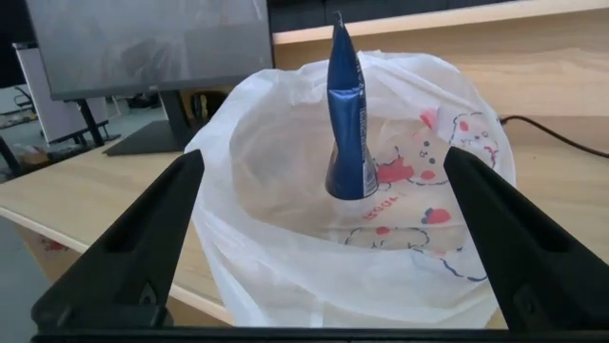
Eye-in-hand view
> What's the distance to the bag at (285, 171) from the camera position? (Unit: centimeters) Answer in JSON.
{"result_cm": 36.5}
> How far is the blue tube at (347, 134) from where the picture was taken? (Unit: centimeters) Answer in JSON.
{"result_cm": 28.1}
> the spot at pixel (486, 304) further than 40 cm from cam
Answer in JSON.
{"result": false}
> Camera distance of the spot at pixel (482, 286)? (Unit: centimeters) Answer in JSON.
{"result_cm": 20.7}
> Between the blue tube at (347, 134) and the spot at pixel (482, 286), how far is it? (Unit: centimeters) Answer in JSON.
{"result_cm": 15.4}
> depth of the spot at pixel (78, 192)
(Unit: centimeters) Answer in JSON.
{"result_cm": 48.0}
